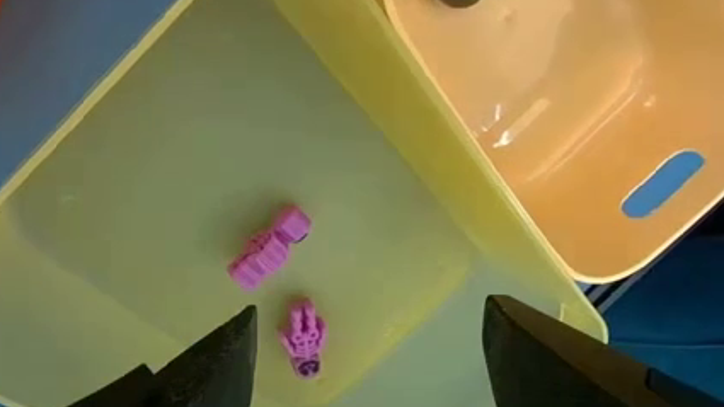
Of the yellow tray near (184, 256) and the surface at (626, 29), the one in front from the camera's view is the yellow tray near (184, 256).
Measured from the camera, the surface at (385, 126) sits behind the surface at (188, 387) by fourteen centimetres.
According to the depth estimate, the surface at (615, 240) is twenty-one centimetres from the camera.
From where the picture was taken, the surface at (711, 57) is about twenty-one centimetres away.
